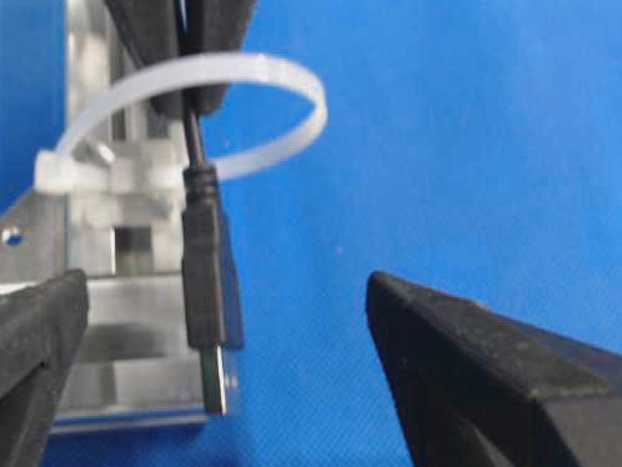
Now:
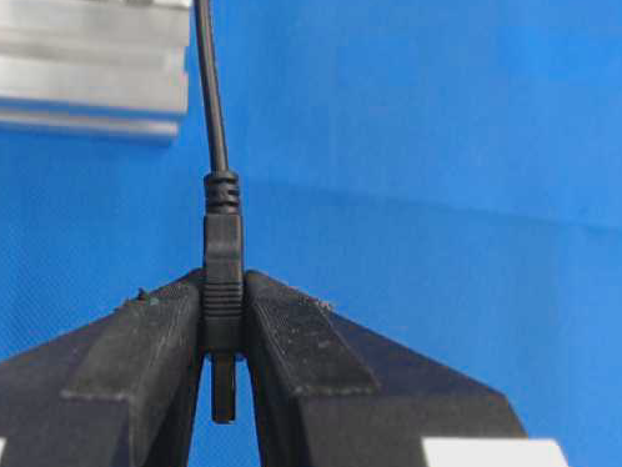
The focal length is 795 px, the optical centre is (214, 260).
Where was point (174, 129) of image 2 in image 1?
[200, 417]
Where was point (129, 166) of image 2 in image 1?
[155, 462]
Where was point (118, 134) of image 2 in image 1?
[135, 428]
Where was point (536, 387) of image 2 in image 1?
out of view
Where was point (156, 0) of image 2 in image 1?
[158, 269]
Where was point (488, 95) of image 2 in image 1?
[592, 297]
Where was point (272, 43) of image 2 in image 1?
[312, 278]
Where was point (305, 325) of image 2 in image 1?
on the gripper
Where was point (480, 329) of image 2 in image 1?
out of view
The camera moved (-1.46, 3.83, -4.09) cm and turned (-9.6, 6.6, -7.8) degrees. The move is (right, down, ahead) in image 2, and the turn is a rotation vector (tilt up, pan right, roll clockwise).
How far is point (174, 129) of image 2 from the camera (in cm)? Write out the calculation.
In image 1: (200, 417)
Lens distortion: small
With the camera's turn undone = (200, 417) rotated by (9.6, -6.6, 7.8) degrees = (97, 273)
Shift in y = 273 - 129 = 144 px
Pixels from centre = 273 - 260 = 13 px
Depth = (focal length * move down - pixels from centre * move ahead) / shift = (795 * 3.83 - 13 * (-4.09)) / 144 = (3044.85 - (-53.17)) / 144 = 3098.02 / 144 = 21.5 cm
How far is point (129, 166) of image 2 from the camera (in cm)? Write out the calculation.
In image 1: (155, 462)
Lens distortion: small
With the camera's turn undone = (155, 462) rotated by (9.6, -6.6, 7.8) degrees = (47, 311)
Shift in y = 311 - 166 = 145 px
Pixels from centre = 311 - 260 = 51 px
Depth = (focal length * move down - pixels from centre * move ahead) / shift = (795 * 3.83 - 51 * (-4.09)) / 145 = (3044.85 - (-208.59)) / 145 = 3253.44 / 145 = 22.4 cm
